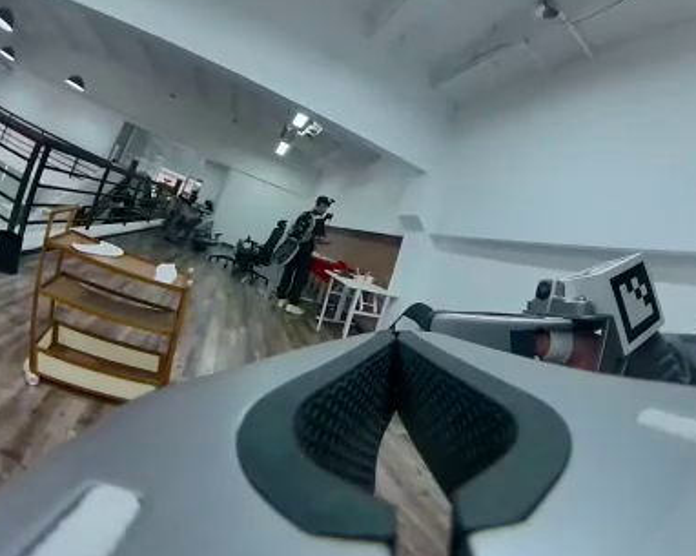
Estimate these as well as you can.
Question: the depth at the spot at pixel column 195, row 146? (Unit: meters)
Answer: 5.772 meters

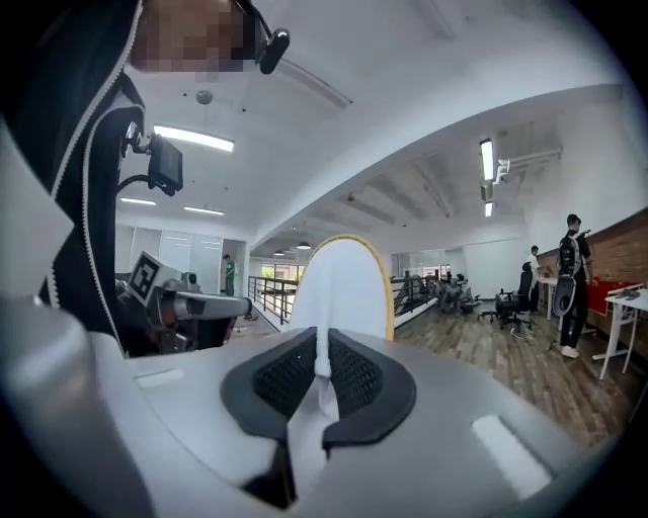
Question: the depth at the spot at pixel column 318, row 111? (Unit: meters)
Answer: 1.943 meters

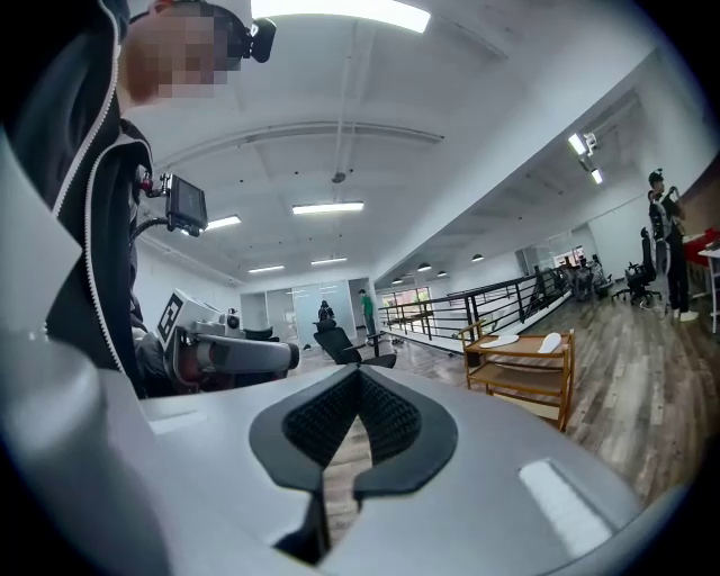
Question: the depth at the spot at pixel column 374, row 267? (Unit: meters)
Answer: 6.900 meters

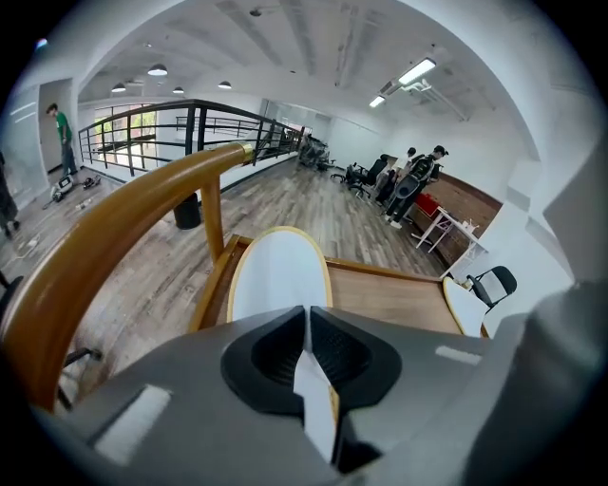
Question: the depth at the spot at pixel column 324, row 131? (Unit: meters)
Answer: 5.518 meters

